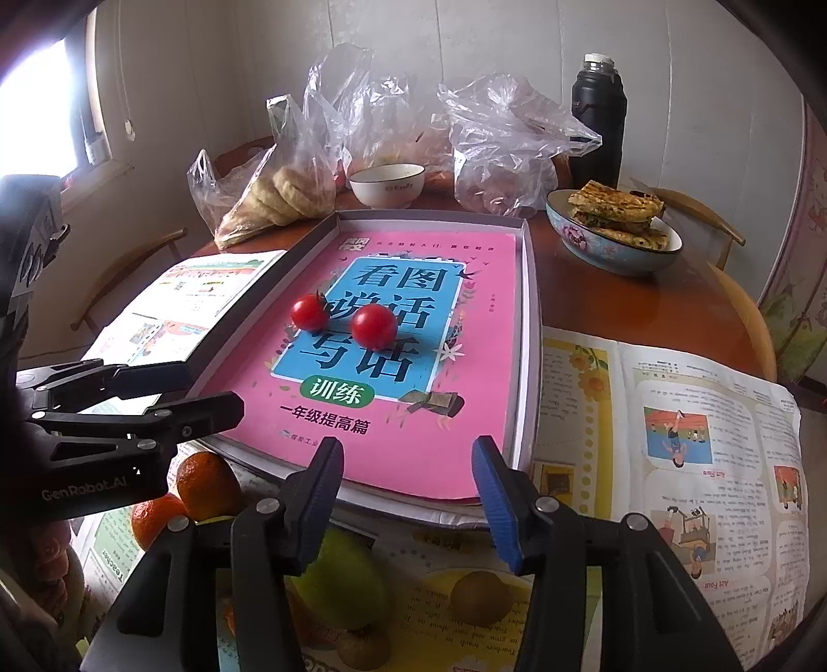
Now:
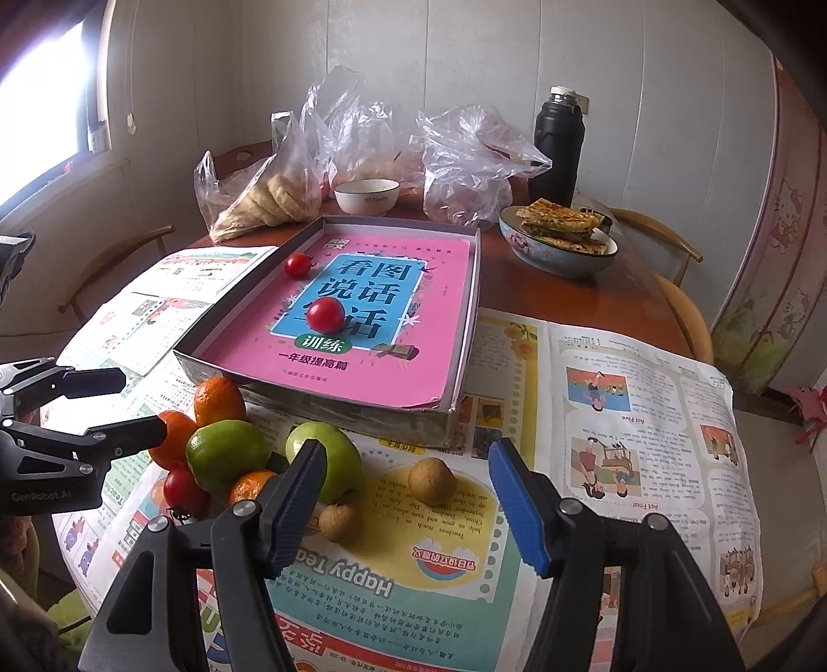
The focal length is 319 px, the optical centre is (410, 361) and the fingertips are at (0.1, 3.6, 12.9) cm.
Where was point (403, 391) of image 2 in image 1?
[446, 468]
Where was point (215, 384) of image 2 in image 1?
[202, 463]
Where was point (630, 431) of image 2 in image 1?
[711, 490]
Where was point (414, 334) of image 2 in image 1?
[456, 374]
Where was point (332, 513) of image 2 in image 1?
[351, 647]
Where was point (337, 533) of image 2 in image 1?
[360, 660]
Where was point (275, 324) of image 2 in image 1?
[277, 361]
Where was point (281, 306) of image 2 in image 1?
[285, 334]
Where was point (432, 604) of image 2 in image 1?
out of view
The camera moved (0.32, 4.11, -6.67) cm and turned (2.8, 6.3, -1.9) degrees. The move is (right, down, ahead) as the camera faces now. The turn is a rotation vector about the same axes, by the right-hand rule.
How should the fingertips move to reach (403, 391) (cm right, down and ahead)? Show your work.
Match in image 1: (446, 468)
Lens distortion: small
Corrected for the turn = (446, 468) rotated by (-2.8, -6.3, 1.9) degrees = (407, 486)
Parallax in y = 486 - 391 = 95 px
Pixels from centre = 486 - 361 = 125 px
Depth = (focal length * move down - pixels from centre * move ahead) / parallax = (319 * 4.11 - 125 * (-6.67)) / 95 = (1311.09 - (-833.75)) / 95 = 2144.84 / 95 = 22.6 cm
Right of the camera = (x - centre x) * depth / focal length = (403 - 410) * 22.6 / 319 = -0.5 cm
Down from the camera = (y - centre y) * depth / focal length = (391 - 361) * 22.6 / 319 = 2.1 cm
From the fingertips = (right, down, depth) - fingertips = (-0.5, 2.1, 22.6) - (0.1, 3.6, 12.9) = (-0.6, -1.5, 9.7) cm
Between the fingers? no
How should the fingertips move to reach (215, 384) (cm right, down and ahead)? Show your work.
Match in image 1: (202, 463)
Lens distortion: too large to triangulate
Depth: about 18.2 cm
Right of the camera: about -12.8 cm
Down from the camera: about 1.5 cm
From the fingertips = (right, down, depth) - fingertips = (-12.8, 1.5, 18.2) - (0.1, 3.6, 12.9) = (-12.9, -2.1, 5.3) cm
Between the fingers? no
